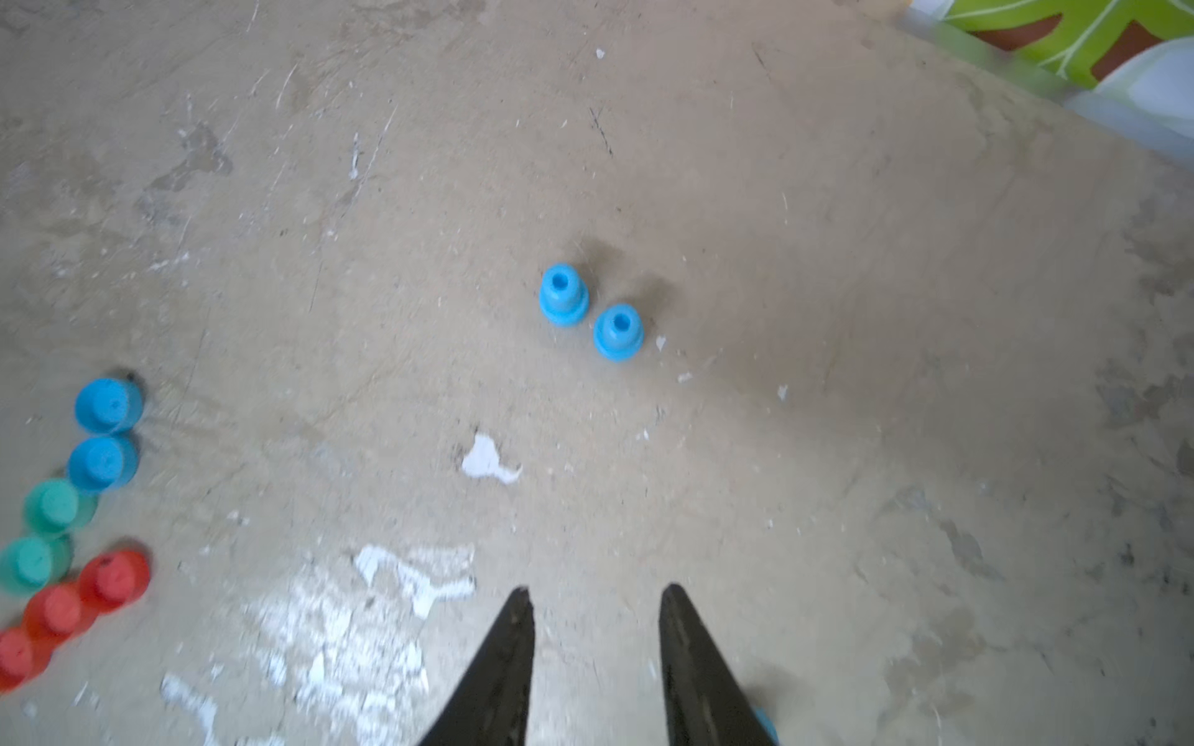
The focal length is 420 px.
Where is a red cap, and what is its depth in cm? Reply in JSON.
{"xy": [114, 579], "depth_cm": 20.5}
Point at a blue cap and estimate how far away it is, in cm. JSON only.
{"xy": [561, 291], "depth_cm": 19.2}
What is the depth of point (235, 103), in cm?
23.5
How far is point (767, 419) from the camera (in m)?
0.229
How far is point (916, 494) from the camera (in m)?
0.228
